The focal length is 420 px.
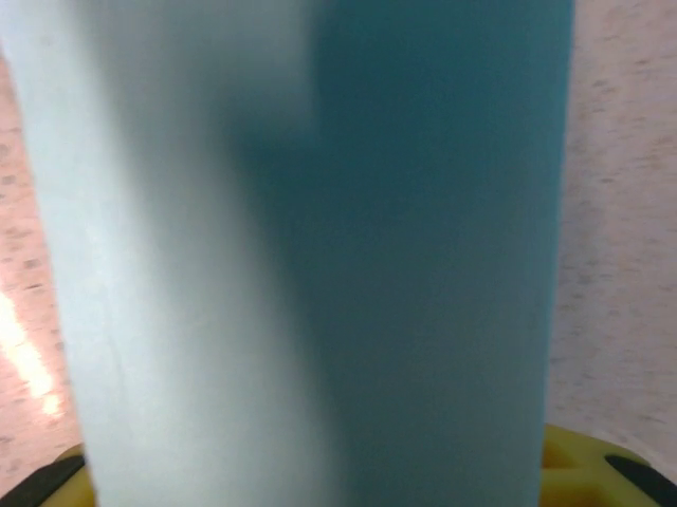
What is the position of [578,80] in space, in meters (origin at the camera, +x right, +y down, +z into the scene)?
(0.094, -0.070, 0.162)

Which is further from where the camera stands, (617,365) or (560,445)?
(617,365)

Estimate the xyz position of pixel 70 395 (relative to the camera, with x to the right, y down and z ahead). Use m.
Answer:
(-0.087, 0.044, 0.132)

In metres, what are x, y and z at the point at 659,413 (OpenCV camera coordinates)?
(0.176, 0.086, 0.225)

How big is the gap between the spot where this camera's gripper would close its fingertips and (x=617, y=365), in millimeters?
180

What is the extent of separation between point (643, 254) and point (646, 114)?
64 millimetres

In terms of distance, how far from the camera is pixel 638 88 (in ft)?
0.562

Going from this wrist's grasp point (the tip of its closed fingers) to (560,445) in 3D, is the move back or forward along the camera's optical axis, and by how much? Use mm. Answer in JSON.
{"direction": "back", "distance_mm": 28}

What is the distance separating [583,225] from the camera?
0.179 meters

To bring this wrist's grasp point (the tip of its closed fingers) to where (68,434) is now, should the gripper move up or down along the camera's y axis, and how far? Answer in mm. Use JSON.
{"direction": "down", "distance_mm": 23}

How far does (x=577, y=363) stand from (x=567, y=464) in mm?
161

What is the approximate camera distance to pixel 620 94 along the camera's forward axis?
0.170 metres

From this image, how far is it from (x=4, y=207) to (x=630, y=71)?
22.9 centimetres

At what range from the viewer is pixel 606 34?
0.161 metres

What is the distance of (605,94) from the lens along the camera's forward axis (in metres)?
0.167

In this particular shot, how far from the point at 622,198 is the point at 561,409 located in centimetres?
10.4

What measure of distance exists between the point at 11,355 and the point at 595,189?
0.734 ft

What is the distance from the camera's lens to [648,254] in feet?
0.640

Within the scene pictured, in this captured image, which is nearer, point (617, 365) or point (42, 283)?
point (42, 283)

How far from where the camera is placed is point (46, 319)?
0.125m

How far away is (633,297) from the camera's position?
19.9 cm

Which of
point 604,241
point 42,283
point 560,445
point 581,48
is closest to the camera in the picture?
point 560,445

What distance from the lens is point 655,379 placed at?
8.57 inches

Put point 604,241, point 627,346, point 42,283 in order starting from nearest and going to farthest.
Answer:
point 42,283 → point 604,241 → point 627,346

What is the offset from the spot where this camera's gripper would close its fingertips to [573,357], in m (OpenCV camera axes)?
(0.110, 0.013, 0.103)

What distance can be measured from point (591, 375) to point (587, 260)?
6.1 centimetres

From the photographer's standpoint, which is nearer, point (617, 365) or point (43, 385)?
point (43, 385)
